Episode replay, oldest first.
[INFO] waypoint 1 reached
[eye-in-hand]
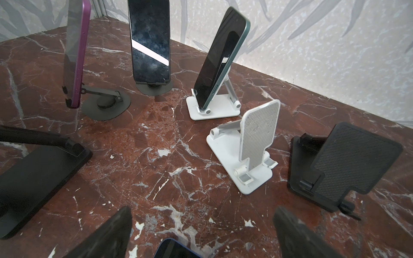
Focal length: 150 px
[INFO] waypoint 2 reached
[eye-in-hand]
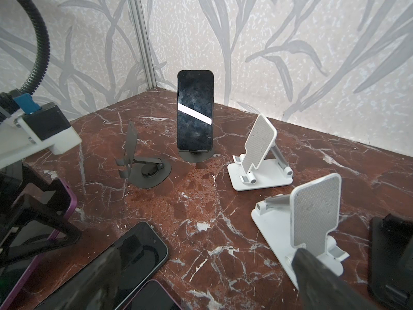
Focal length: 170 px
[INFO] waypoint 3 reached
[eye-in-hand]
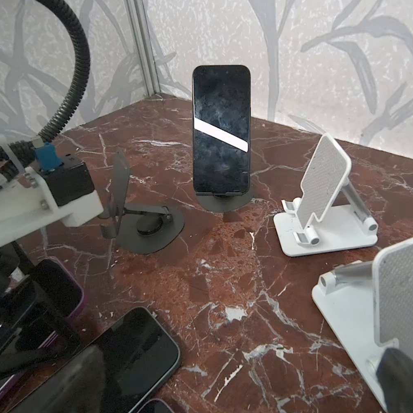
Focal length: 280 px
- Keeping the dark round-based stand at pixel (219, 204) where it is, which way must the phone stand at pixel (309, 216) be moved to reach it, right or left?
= left
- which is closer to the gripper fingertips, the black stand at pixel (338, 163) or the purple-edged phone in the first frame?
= black stand
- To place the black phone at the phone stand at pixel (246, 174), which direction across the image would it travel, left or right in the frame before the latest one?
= right
